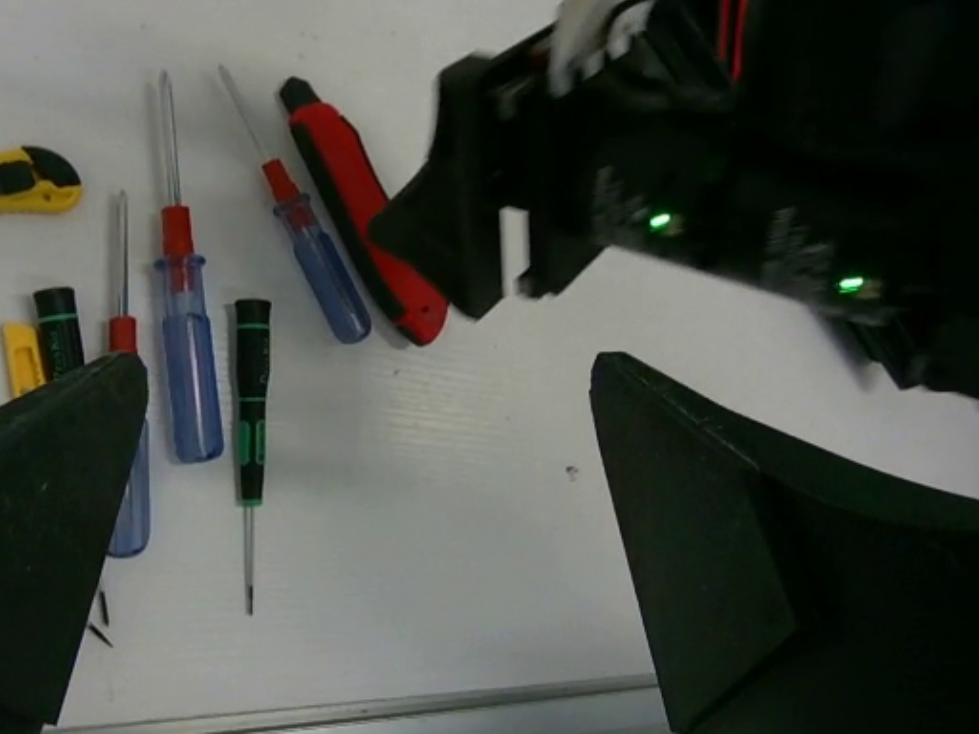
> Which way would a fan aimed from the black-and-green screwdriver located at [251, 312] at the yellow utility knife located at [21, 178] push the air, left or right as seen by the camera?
Left.
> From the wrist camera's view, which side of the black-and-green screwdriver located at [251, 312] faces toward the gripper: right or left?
Right.
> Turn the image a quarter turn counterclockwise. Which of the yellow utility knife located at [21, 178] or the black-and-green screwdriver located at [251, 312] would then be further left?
The yellow utility knife.
